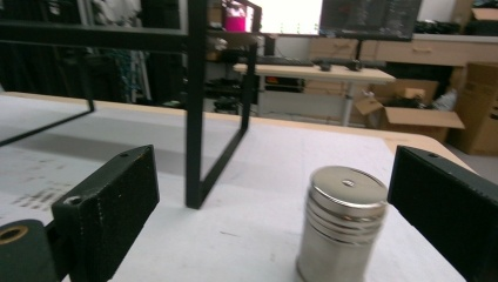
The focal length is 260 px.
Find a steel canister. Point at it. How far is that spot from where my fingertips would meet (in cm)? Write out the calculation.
Where the fingertips would meet: pixel (269, 155), depth ≈ 11.2 cm
Steel canister: pixel (347, 202), depth ≈ 12.2 cm
Forward = object depth - fingertip depth = 12.2 - 11.2 = 1.0 cm
Right of the fingertips ≈ 3.8 cm
Down from the fingertips ≈ 2.3 cm
Total distance = √(forward² + right² + down²) = √(1.0² + 3.8² + 2.3²) = 4.6 cm
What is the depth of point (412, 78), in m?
2.235
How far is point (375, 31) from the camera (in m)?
1.461
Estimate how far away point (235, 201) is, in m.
0.245
